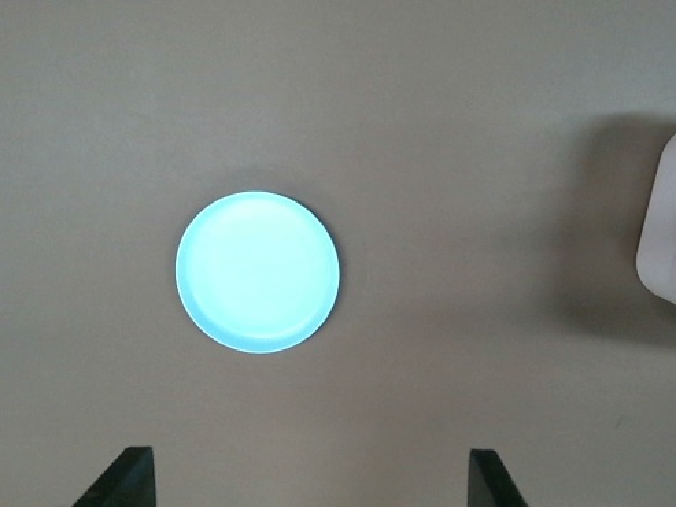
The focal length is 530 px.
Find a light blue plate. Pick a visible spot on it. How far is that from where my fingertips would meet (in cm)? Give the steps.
Where the fingertips would meet: at (311, 479), depth ≈ 16.4 cm
Light blue plate: at (258, 273), depth ≈ 61.7 cm
Forward = object depth - fingertip depth = 61.7 - 16.4 = 45.3 cm
Right of the fingertips ≈ -8.9 cm
Down from the fingertips ≈ -6.8 cm
Straight-line distance = √(forward² + right² + down²) = √(45.3² + (-8.9)² + (-6.8)²) = 46.7 cm
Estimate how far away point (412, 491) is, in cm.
66.8
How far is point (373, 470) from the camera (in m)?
0.664
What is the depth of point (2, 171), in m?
0.605
